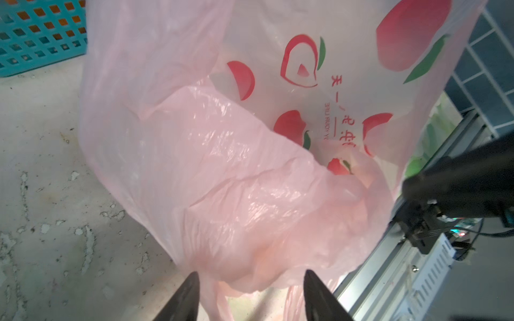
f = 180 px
- how much to nudge the hand left or right for the basket at (43, 36)
(in inches) Use signs: + is right.
= -7.2
- How far forward, along the gripper's axis, is the basket at (43, 36) from the tips of the jaws (inches)?
= 5.5
